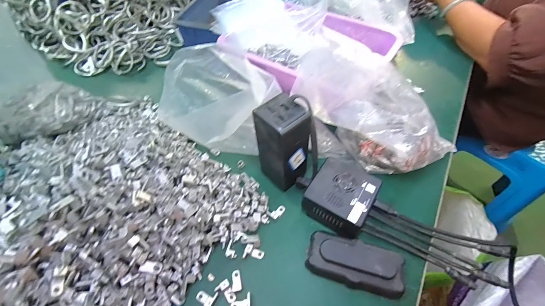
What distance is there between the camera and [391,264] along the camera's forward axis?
277 mm

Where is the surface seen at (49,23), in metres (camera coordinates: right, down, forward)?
(-0.486, -0.283, 0.541)

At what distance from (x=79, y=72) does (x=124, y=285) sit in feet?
1.662

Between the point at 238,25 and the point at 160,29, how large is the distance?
0.780 feet

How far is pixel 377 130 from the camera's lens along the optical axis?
0.320 m

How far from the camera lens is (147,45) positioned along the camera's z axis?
596 millimetres

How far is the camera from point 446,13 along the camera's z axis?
0.580 metres

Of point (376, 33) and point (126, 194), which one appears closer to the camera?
point (126, 194)

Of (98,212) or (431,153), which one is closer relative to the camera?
(98,212)

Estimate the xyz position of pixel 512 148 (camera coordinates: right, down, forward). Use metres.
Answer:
(0.655, -0.013, 0.677)

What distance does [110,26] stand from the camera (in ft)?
1.957

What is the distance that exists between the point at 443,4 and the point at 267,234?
2.269ft

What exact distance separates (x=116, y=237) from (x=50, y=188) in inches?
3.59

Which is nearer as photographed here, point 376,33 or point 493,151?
point 376,33

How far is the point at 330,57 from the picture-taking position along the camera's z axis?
37.5cm

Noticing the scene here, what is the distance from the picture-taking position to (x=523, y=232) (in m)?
1.217

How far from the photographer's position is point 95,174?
283 millimetres

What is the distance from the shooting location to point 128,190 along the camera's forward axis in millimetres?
290

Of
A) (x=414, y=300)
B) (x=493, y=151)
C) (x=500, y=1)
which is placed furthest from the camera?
(x=493, y=151)

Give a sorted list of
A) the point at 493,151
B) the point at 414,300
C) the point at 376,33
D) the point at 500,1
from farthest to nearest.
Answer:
the point at 493,151
the point at 500,1
the point at 376,33
the point at 414,300

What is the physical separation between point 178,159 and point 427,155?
0.355 metres

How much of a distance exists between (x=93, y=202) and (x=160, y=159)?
0.341 ft

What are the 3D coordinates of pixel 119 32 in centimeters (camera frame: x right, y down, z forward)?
(-36.5, -28.9, 59.3)
